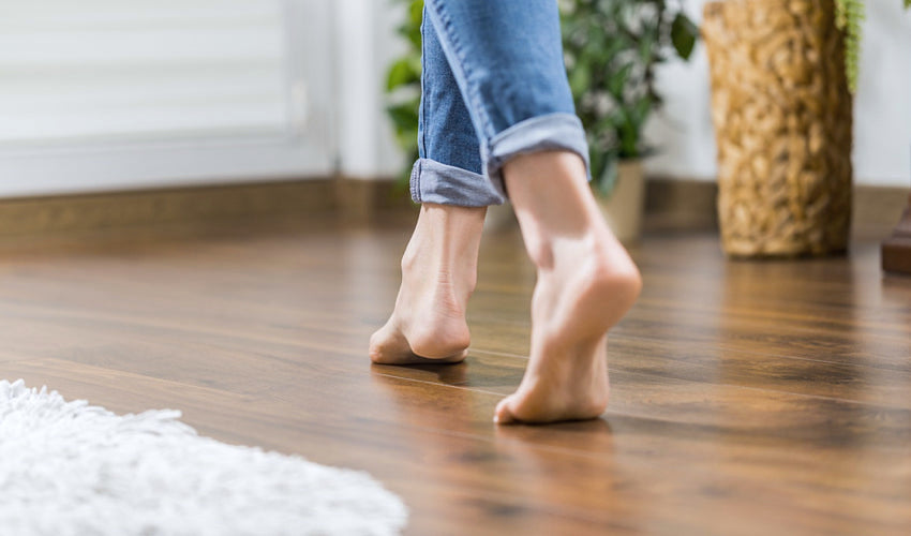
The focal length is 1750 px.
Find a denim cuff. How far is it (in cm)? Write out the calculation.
Location: (535, 143)
Edges: (482, 159), (582, 128)
Size in pixels = sqrt((582 - 482)**2 + (159 - 128)**2) = 105 px
Physical size ~ 10.5 cm
Depth = focal length * physical size / size in pixels = 1750 * 10.5 / 105 = 175.0 cm
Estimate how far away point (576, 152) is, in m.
1.78
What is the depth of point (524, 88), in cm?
175.2
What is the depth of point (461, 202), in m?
2.11
